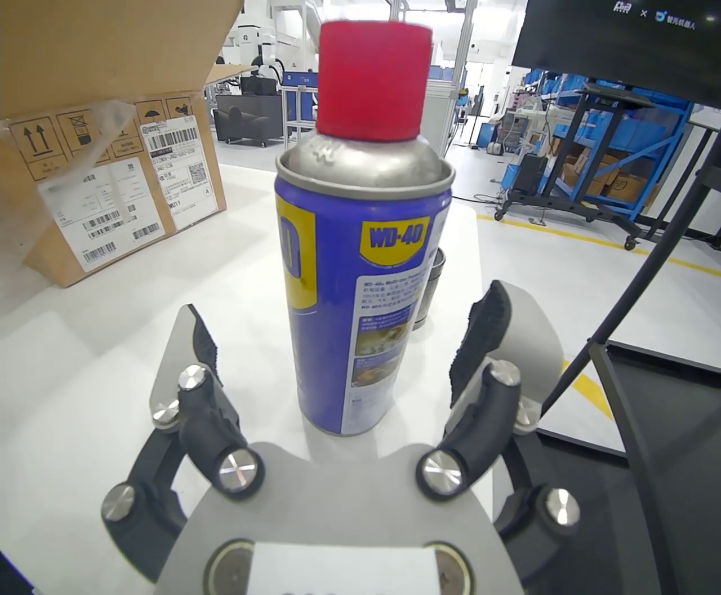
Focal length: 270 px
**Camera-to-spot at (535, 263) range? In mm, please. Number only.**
1620

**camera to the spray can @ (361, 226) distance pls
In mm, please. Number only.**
78

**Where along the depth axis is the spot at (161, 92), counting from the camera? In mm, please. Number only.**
287

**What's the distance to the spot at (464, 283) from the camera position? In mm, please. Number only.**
308

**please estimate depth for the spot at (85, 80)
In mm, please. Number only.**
213

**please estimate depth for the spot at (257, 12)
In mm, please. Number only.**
4580

